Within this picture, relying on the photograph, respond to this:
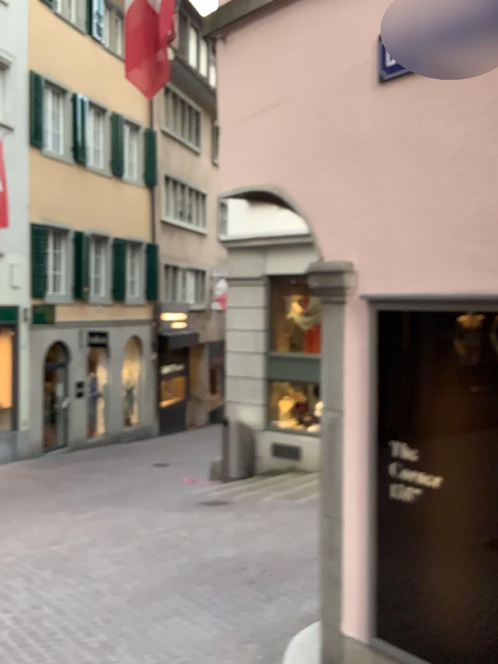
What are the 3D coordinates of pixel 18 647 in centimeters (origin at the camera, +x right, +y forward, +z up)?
(-138, 475, -188)

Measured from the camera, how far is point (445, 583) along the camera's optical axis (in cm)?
330

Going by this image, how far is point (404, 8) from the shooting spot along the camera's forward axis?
3.44 meters

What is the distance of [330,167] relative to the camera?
3846mm

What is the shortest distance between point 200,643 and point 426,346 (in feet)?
8.55

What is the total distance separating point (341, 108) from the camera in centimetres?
376

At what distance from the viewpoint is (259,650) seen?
4.80m

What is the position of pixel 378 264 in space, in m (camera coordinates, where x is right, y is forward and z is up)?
(0.58, 3.61, 0.30)

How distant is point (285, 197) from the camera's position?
4140mm

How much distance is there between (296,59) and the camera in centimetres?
404

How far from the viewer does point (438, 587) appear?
3.34 m

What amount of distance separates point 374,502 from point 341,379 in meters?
0.58

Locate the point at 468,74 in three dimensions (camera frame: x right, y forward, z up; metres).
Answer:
(0.86, 3.16, 1.01)

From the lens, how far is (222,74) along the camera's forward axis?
15.3 feet
